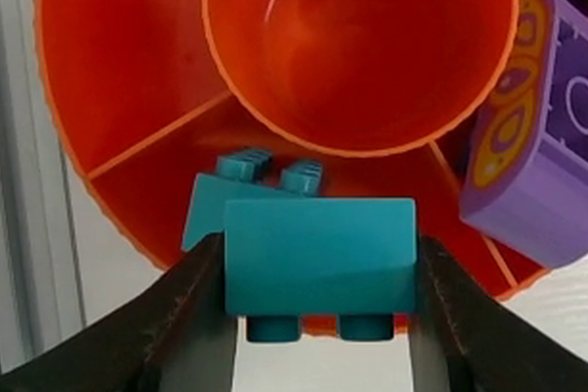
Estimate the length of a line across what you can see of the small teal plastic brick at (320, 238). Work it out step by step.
Real size ≈ 1.9 cm
Endpoints: (320, 198), (320, 314)
Size in the image = 314 - 198 = 116 px
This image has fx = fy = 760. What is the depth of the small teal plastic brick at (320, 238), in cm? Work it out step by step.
Distance from the camera = focal length × real size / size in the image = 760 × 1.9 / 116 = 12.4 cm
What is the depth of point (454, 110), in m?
0.159
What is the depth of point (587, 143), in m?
0.167
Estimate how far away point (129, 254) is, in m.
0.269
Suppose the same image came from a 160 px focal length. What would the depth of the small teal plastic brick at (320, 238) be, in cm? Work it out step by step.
Distance from the camera = focal length × real size / size in the image = 160 × 1.9 / 116 = 2.6 cm
